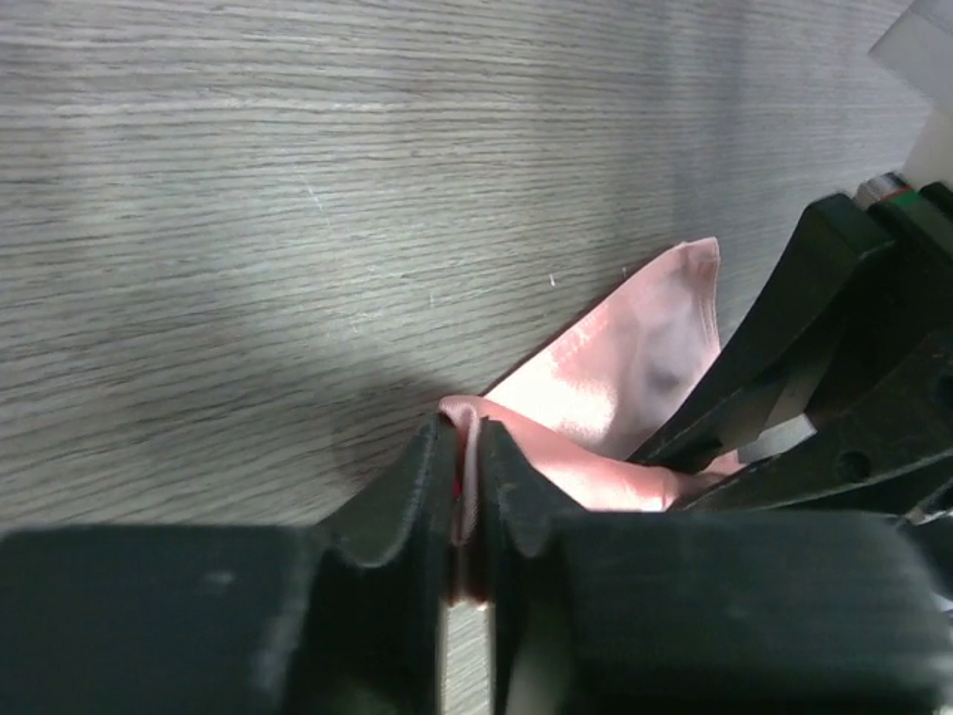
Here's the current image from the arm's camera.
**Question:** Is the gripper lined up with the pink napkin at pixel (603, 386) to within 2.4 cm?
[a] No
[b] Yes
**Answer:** [a]

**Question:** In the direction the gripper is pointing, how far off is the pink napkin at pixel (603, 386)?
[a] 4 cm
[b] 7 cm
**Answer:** [a]

